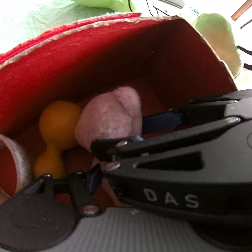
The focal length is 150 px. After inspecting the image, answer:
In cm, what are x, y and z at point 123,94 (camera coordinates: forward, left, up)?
(12.7, 0.2, 2.7)

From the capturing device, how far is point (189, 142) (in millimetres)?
68

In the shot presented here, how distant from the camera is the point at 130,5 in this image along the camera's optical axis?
8.34 inches

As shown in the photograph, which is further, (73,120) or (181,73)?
(181,73)

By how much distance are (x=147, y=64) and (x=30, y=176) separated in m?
0.21

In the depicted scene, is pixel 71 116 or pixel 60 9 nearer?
pixel 71 116

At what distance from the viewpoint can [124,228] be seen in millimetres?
48

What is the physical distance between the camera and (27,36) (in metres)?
0.22

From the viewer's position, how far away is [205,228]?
4.2cm

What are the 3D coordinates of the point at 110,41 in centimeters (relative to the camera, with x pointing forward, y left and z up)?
(12.2, 1.5, 7.7)

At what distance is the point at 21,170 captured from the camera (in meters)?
0.12

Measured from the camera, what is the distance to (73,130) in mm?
148

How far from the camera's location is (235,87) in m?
0.12

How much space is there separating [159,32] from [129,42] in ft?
0.13

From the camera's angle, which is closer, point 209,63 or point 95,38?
point 95,38

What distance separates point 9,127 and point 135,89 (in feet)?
0.62

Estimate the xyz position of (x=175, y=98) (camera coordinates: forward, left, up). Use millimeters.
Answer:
(207, -71, 40)

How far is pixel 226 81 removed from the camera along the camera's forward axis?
0.12 m

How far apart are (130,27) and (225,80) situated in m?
0.10

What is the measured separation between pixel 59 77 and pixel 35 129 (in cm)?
9.7

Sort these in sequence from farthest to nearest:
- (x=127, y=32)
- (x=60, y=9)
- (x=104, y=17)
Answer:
(x=60, y=9) → (x=127, y=32) → (x=104, y=17)

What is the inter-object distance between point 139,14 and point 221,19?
14.4 cm

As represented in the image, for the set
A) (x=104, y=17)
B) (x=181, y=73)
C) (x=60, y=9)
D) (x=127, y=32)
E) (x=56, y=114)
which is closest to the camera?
(x=104, y=17)
